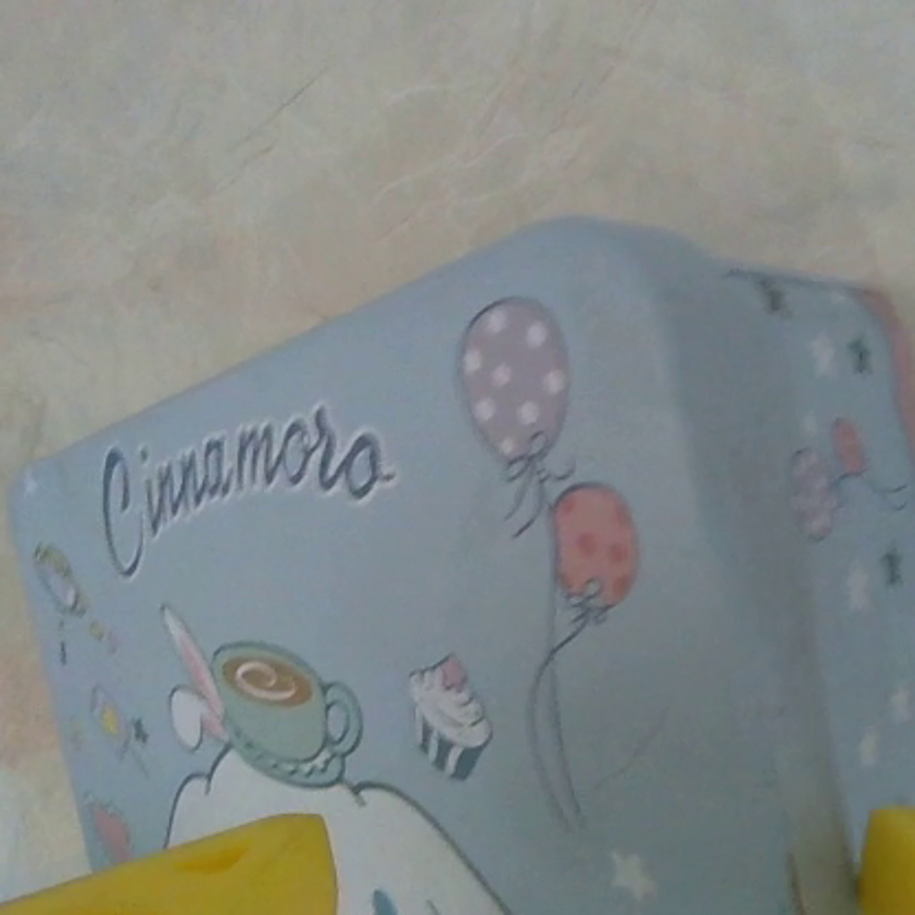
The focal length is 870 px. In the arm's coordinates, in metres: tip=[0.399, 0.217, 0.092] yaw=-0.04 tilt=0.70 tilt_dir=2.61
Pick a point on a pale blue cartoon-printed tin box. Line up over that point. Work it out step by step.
Pale blue cartoon-printed tin box: pixel (480, 581)
Going straight down, the gripper lands at: (604, 848)
Error right in the image ~ -0.016 m
Error up in the image ~ 0.028 m
Image right, in the arm's axes = (cos(yaw), sin(yaw)) = (cos(-0.04), sin(-0.04)) = (0.999, -0.040)
Image up, in the arm's axes = (-sin(yaw), cos(yaw)) = (0.040, 0.999)
Move = error right * image right + error up * image up = -0.016 * (0.999, -0.040) + 0.028 * (0.040, 0.999) = (-0.015, 0.029) m
Goal = tip + move = (0.399, 0.217) + (-0.015, 0.029) = (0.384, 0.246) m
Length of the move = sqrt((-0.015)**2 + 0.029**2) = 0.033 m
Lined up to begin with (within 0.02 m)? 0.033 >= 0.02, so no
